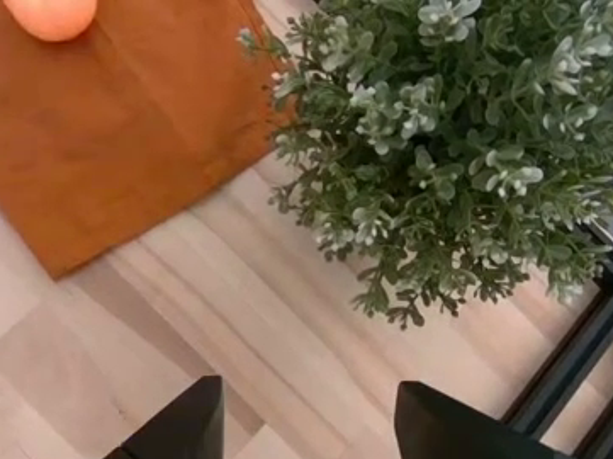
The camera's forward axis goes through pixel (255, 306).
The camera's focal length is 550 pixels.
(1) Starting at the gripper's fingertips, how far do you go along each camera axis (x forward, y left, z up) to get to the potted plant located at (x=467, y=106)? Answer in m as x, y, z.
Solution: (0.111, -0.076, 0.100)
